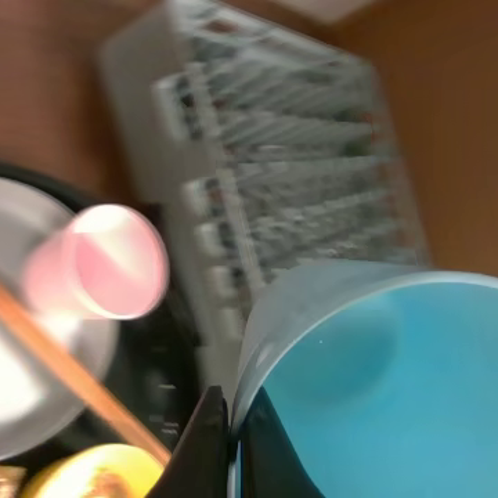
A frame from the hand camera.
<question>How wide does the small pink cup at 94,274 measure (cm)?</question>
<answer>9.8 cm.</answer>
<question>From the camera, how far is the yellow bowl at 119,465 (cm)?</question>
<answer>33.4 cm.</answer>
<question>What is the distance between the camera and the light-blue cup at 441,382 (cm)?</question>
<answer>13.0 cm.</answer>
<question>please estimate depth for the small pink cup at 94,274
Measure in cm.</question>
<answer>32.1 cm.</answer>
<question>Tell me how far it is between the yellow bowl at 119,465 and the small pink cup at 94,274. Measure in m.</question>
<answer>0.145 m.</answer>
